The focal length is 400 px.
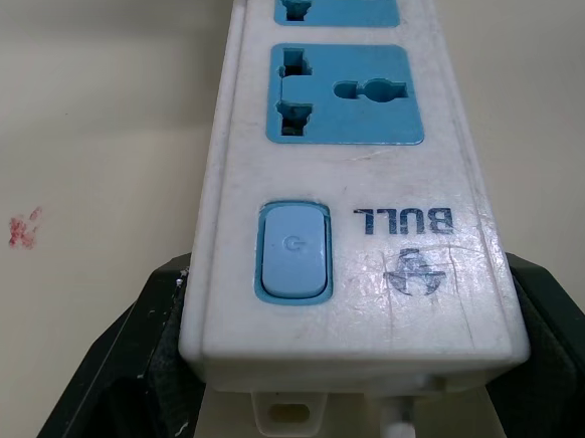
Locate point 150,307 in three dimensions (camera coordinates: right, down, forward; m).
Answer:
(-0.024, 0.015, 0.067)

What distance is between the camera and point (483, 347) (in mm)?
62

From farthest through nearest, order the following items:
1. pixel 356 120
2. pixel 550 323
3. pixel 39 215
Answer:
pixel 39 215 > pixel 356 120 > pixel 550 323

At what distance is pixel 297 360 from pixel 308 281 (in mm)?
13

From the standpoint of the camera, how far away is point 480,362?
0.203ft

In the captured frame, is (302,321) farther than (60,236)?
No

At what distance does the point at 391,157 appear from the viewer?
0.08m

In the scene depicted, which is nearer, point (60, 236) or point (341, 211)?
point (341, 211)

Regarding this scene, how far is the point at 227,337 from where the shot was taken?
6.2 centimetres

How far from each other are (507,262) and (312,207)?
36 millimetres

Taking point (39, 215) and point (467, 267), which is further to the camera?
point (39, 215)

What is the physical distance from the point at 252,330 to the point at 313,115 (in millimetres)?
48

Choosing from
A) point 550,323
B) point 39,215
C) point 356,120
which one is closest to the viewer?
point 550,323

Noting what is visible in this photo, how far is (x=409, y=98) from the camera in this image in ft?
0.29

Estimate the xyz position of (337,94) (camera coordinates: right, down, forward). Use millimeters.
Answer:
(11, -29, 94)

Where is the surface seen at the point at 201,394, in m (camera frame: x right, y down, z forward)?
(-0.017, 0.033, 0.074)

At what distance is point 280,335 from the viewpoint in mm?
62

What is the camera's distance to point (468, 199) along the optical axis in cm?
7.4

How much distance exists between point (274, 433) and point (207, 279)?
0.04 metres

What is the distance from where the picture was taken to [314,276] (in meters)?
0.07

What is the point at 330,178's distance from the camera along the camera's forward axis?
7.7cm

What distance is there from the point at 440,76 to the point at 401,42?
1.5 centimetres

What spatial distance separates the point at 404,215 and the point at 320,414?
42 millimetres
